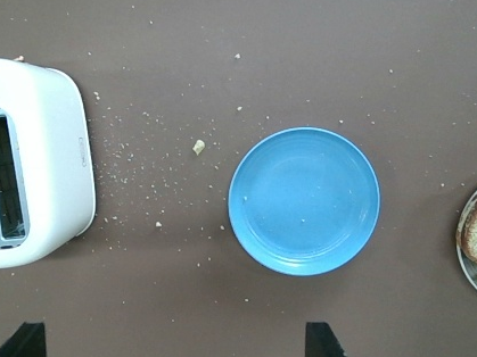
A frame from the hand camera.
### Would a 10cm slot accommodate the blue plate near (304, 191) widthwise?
No.

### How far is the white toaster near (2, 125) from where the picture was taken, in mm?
About 464mm.

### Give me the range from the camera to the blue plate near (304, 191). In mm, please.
About 594mm.

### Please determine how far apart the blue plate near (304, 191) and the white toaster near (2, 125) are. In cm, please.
About 37.9cm.

